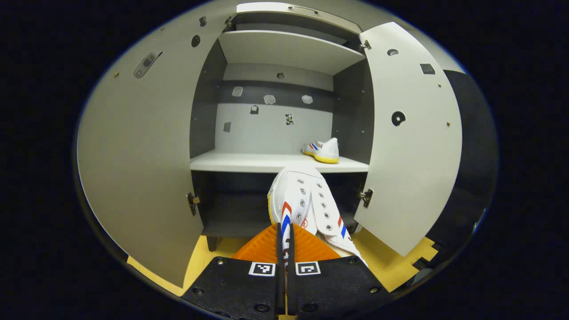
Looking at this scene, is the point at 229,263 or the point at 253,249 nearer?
the point at 229,263

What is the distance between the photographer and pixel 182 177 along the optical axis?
22.6cm

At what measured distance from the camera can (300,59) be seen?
1.401 feet

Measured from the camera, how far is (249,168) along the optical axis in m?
0.29

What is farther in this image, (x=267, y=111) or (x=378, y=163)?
(x=267, y=111)

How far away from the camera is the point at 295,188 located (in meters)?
0.17

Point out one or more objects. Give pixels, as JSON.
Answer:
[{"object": "shoe cabinet", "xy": [275, 162]}]

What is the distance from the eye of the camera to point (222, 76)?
1.389 feet

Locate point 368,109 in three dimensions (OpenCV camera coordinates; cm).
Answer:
(25.6, -18.0, 33.9)

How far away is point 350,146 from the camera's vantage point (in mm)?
454

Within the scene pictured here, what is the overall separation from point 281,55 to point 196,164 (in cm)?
51.8

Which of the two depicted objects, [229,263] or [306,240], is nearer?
[229,263]

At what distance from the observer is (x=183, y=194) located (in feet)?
0.74

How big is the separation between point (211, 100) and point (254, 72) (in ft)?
0.74

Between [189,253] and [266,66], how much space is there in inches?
28.89

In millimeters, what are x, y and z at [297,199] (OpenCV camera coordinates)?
(17, 49, 160)

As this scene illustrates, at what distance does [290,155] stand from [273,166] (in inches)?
7.48

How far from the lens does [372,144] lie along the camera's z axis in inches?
13.34
